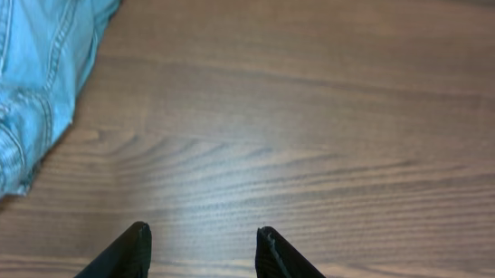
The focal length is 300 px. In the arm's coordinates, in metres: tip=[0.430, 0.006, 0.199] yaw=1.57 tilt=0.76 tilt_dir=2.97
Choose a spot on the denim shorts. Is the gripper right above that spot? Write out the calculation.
Denim shorts: at (11, 23)
Where the gripper would land: (170, 226)
Error right in the image ≈ -0.159 m
Error up in the image ≈ 0.180 m
Image right, in the arm's axes = (cos(yaw), sin(yaw)) = (cos(1.57), sin(1.57)) = (0.001, 1.000)
Image up, in the arm's axes = (-sin(yaw), cos(yaw)) = (-1.000, 0.001)
Move = error right × image right + error up × image up = -0.159 × (0.001, 1.000) + 0.180 × (-1.000, 0.001) = (-0.180, -0.159) m
New position = tip + move = (0.430, 0.006) + (-0.180, -0.159) = (0.250, -0.153) m
Length of the move = √((-0.180)² + (-0.159)²) = 0.240 m
Lined up (within 0.02 m)? 0.240 ≥ 0.02, so no
